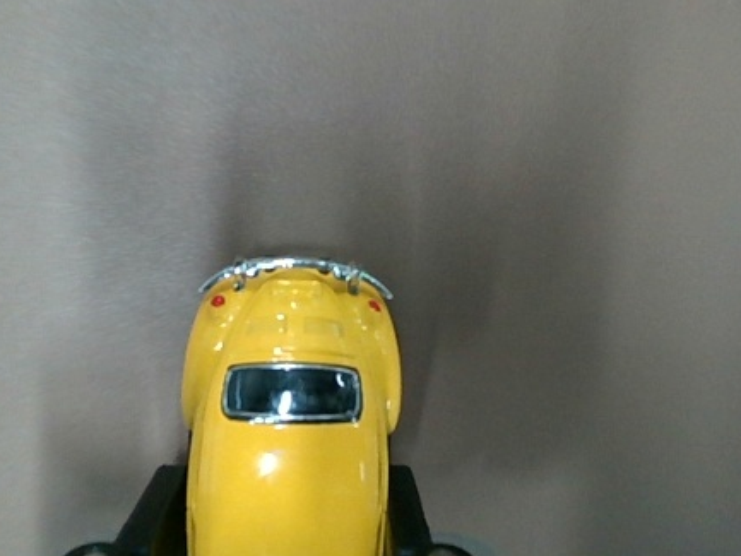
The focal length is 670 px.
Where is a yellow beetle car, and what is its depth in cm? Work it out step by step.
Pixel: (291, 368)
Endpoints: (191, 454), (387, 459)
Apparent size = sqrt((387 - 191)**2 + (459 - 454)**2) = 196 px
Real size ~ 3.8 cm
Depth = focal length * real size / apparent size = 670 * 3.8 / 196 = 13.0 cm
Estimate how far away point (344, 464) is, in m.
0.124
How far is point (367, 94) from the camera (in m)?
0.163
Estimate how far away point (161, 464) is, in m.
0.158
